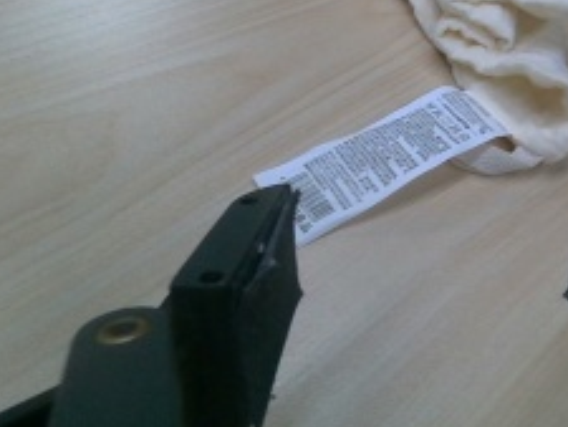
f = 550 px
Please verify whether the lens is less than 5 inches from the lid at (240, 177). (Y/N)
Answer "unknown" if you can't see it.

unknown

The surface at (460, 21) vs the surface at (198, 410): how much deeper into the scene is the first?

5.6 inches.

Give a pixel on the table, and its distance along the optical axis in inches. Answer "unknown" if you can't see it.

(39, 77), 8.0 inches

